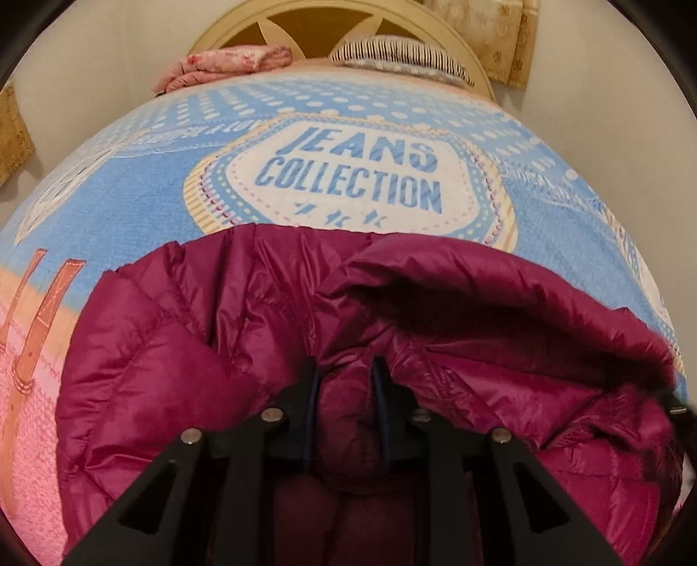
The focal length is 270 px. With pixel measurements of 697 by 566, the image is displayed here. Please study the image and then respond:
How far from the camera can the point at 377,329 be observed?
113mm

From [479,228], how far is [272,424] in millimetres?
204

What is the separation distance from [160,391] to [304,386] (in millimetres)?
54

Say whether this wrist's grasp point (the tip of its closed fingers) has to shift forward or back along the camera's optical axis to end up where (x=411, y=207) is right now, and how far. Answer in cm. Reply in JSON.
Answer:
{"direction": "forward", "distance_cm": 6.9}

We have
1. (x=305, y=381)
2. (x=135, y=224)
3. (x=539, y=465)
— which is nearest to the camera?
(x=539, y=465)

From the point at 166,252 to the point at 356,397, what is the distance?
0.359 ft

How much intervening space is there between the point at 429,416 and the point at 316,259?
8.5cm

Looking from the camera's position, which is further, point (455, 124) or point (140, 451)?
point (455, 124)

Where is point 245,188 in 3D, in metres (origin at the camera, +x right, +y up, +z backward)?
(-0.081, 0.092, -0.203)

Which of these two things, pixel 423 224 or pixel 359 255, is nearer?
pixel 359 255

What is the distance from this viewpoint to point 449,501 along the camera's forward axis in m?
0.04

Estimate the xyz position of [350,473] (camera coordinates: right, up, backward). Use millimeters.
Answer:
(3, -64, -81)

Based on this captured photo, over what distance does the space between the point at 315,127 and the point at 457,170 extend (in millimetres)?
185

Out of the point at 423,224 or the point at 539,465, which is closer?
the point at 539,465

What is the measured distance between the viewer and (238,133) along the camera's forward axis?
0.28 meters

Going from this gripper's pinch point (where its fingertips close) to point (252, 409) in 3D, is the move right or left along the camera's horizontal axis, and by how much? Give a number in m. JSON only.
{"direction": "left", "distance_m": 0.032}

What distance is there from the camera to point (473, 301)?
10.2 centimetres

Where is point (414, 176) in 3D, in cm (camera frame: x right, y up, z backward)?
(6.9, 11.5, -22.8)

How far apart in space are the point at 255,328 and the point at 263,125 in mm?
323

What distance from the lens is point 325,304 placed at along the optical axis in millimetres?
110

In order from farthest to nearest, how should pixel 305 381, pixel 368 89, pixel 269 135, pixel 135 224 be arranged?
pixel 368 89 > pixel 269 135 > pixel 135 224 > pixel 305 381

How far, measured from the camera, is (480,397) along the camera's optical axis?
0.335 feet

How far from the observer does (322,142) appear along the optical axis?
259 millimetres

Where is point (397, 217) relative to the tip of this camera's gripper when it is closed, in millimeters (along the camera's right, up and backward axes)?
(43, 95, -61)

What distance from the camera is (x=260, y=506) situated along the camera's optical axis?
41 millimetres

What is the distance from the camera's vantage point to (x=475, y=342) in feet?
0.36

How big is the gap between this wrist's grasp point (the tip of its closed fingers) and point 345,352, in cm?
2.3
